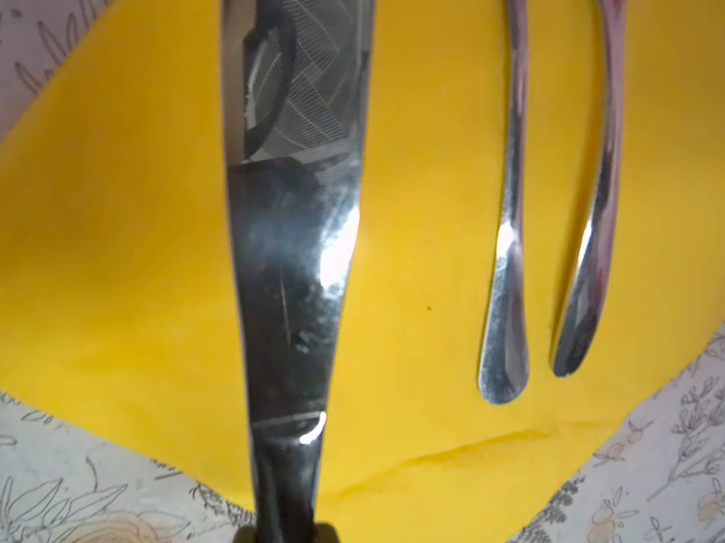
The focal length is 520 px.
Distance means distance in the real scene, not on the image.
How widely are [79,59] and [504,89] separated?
0.096 meters

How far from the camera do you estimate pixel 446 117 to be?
0.422 feet

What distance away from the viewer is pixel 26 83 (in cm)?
9.4

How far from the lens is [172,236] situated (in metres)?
0.114

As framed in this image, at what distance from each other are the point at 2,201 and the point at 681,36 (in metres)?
0.165

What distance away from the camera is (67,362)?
11.4 centimetres

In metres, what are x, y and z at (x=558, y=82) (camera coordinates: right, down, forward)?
(0.047, -0.044, 0.136)

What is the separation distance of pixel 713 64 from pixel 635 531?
0.604 feet

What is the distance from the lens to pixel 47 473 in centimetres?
13.1

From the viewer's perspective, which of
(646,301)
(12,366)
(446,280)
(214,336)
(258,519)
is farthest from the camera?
(646,301)

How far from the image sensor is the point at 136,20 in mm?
95

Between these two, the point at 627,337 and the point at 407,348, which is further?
the point at 627,337

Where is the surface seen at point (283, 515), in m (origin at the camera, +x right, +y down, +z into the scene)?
(-0.013, 0.036, 0.084)

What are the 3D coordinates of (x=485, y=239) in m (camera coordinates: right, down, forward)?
(0.032, -0.008, 0.148)

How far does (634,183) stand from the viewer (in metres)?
0.159

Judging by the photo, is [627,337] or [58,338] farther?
[627,337]

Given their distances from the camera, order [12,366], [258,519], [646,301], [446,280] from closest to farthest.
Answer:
[258,519] → [12,366] → [446,280] → [646,301]

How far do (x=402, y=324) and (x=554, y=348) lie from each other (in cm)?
5.6

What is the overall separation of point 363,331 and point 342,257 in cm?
8.1

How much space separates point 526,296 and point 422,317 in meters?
0.034

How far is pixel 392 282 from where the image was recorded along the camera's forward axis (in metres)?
0.142

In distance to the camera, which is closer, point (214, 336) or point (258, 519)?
point (258, 519)

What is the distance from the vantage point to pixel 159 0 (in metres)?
0.095
